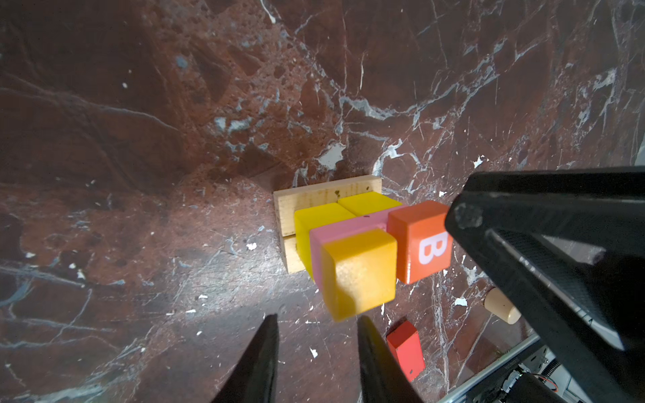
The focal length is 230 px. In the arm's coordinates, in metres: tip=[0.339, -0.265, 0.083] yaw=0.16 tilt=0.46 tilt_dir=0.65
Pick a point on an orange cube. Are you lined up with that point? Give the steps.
Orange cube: at (359, 271)
Going straight down, the gripper lands at: (279, 256)
Error right in the picture ≈ 0.017 m
Error up in the picture ≈ 0.024 m (as if seen from straight overhead; perspective puts the point's pixel below the landing spot)
Picture right, in the arm's axes = (cos(yaw), sin(yaw)) = (cos(0.16), sin(0.16)) = (0.987, 0.159)
Picture up, in the arm's axes = (-sin(yaw), cos(yaw)) = (-0.159, 0.987)
Move = error right · picture right + error up · picture up = 0.017 · (0.987, 0.159) + 0.024 · (-0.159, 0.987) = (0.013, 0.026) m
Goal = tip + move = (0.339, -0.265) + (0.013, 0.026) = (0.352, -0.239) m
Length of the move = √(0.013² + 0.026²) = 0.029 m
Lined up (within 0.02 m)? 0.029 ≥ 0.02, so no
